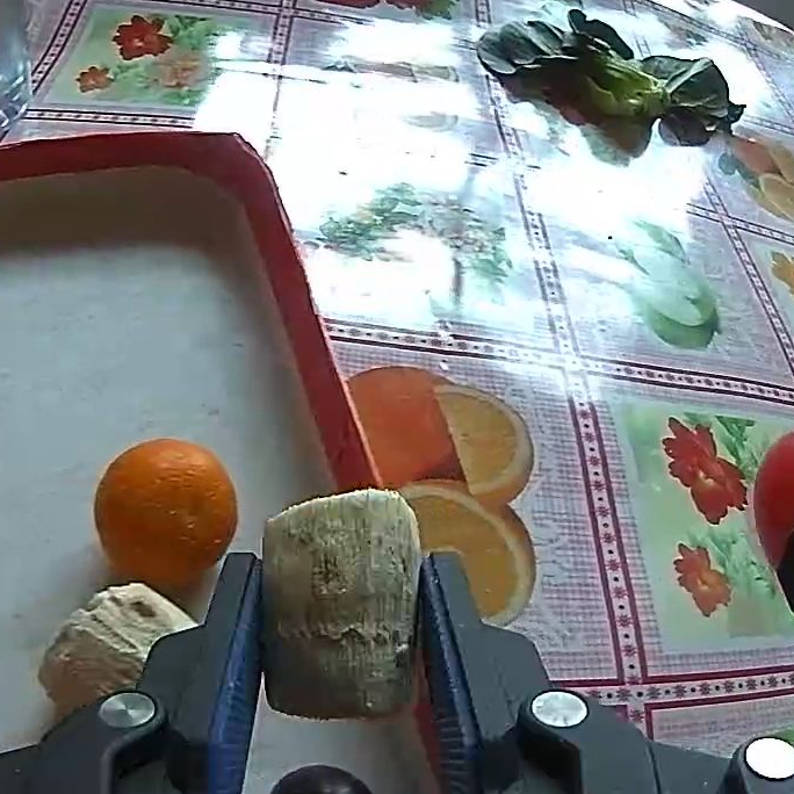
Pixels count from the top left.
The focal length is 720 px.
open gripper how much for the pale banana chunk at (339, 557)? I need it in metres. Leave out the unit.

0.023

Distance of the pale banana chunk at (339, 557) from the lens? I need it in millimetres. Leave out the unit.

107

